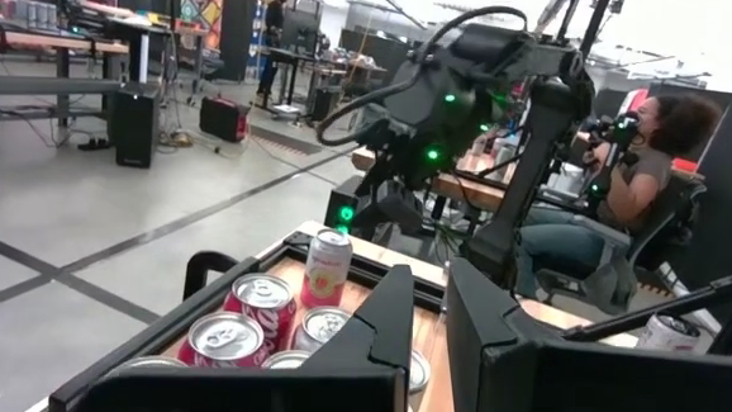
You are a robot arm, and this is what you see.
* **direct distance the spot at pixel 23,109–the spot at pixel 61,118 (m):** 0.27
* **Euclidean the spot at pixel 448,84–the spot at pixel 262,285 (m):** 0.25
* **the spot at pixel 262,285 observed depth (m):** 0.38
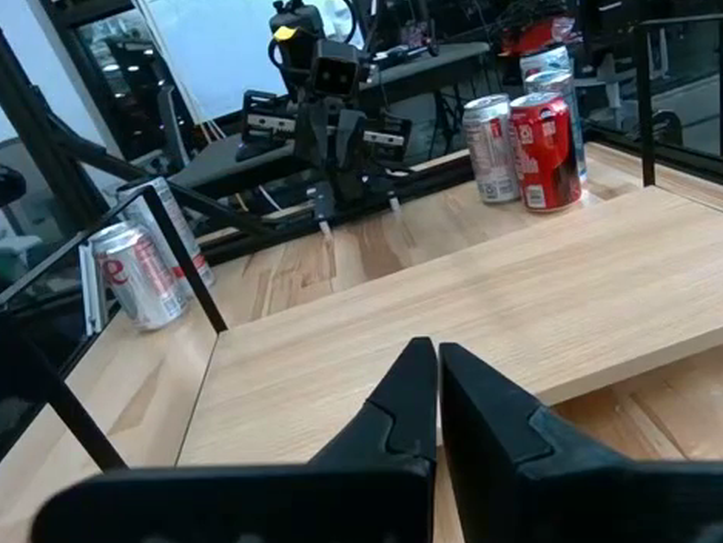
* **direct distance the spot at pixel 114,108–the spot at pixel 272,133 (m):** 3.40
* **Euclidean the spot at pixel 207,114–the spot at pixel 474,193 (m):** 2.75
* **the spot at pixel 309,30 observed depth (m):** 0.56
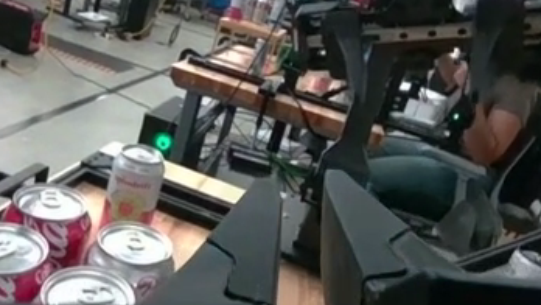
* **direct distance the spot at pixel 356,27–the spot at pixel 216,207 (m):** 0.49
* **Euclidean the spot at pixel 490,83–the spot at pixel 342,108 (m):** 1.51
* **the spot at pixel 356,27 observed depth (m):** 0.38
